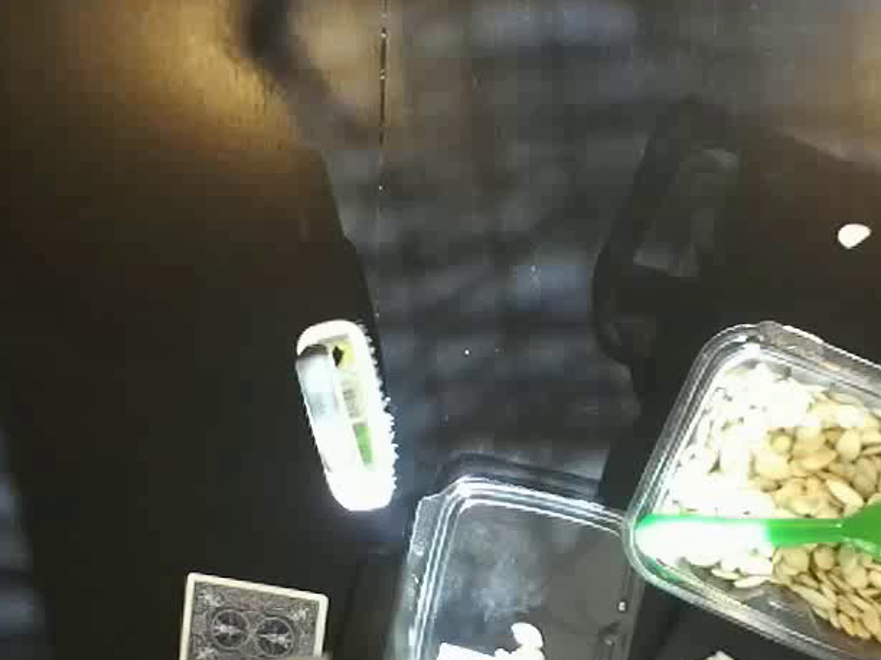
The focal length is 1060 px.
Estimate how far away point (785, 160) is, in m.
0.57
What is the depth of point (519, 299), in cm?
59.7
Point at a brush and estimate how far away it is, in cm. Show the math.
Location: (346, 417)
Edges: (326, 321), (373, 510)
Size in the image = sqrt((373 - 326)^2 + (510 - 321)^2) = 195 px
Real size ≈ 10.3 cm
Distance from the camera = focal length * real size / size in the image = 1060 * 10.3 / 195 = 56.0 cm
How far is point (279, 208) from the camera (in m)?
0.61
